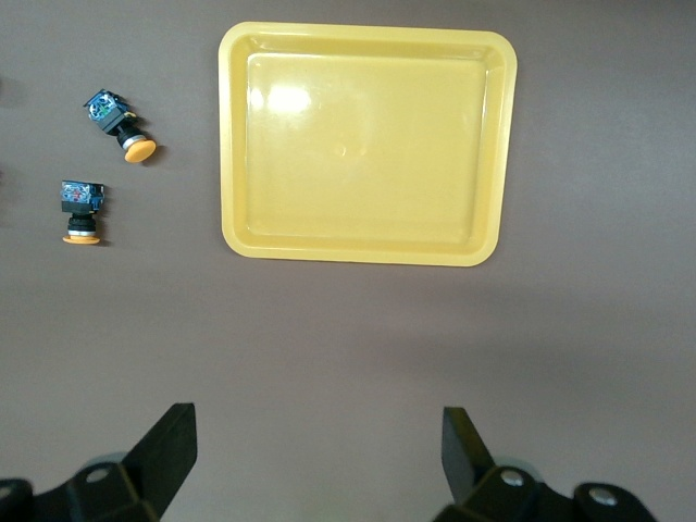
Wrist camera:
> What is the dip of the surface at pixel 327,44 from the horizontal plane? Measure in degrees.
67
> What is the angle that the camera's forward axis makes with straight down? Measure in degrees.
12
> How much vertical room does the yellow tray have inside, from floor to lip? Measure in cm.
2.7
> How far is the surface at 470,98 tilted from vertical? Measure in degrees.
89
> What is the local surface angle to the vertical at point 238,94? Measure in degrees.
28
